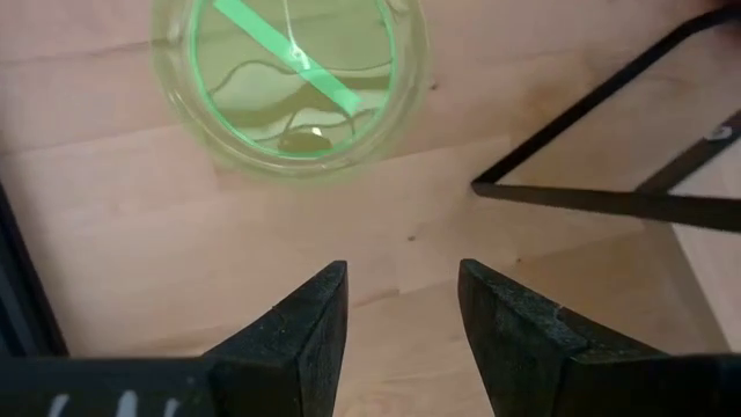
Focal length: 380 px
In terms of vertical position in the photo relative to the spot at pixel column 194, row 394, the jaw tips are further up.
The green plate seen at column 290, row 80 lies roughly 168 millimeters from the fingertips.
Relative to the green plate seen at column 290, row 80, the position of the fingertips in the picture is lower.
